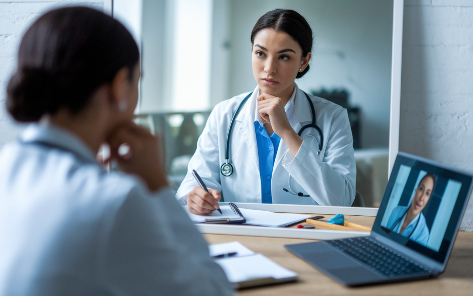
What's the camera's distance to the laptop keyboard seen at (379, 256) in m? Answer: roughly 1.12 metres
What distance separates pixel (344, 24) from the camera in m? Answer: roughly 1.61 metres
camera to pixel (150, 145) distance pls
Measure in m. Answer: roughly 0.91 metres
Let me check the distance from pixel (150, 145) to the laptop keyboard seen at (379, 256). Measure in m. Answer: roughly 0.58 metres
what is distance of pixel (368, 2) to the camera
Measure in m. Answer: roughly 1.60 metres
